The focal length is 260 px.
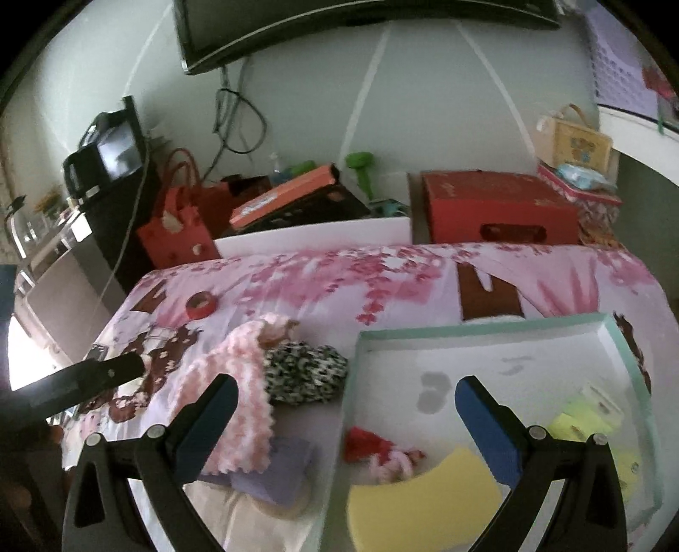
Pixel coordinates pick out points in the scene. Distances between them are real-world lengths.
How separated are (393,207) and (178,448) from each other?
609mm

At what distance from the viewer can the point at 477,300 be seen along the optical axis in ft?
0.93

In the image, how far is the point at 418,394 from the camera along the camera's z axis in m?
0.21

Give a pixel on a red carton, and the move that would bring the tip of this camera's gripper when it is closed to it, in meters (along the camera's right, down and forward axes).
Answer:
[496,208], offset (0.276, -0.202, 0.265)

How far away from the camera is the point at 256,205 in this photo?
441 millimetres

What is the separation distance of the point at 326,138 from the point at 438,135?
0.957ft

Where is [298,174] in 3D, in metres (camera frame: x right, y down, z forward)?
(-0.118, -0.322, 0.612)

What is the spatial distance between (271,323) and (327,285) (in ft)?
0.38

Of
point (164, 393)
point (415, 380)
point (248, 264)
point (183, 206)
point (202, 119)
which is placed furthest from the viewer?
point (202, 119)

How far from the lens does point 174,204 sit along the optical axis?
504 mm

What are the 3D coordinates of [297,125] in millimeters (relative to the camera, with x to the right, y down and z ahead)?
(-124, -470, 583)

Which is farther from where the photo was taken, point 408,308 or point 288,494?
point 408,308

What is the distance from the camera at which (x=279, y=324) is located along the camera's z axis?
0.27 m

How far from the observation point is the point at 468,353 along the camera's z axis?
228mm

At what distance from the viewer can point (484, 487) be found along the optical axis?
0.11 metres

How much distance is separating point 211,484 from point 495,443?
9.04 inches

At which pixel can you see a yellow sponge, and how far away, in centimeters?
(419, 505), 11.8 centimeters

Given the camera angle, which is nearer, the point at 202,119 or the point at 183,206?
the point at 183,206

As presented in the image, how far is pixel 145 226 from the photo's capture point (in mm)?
530
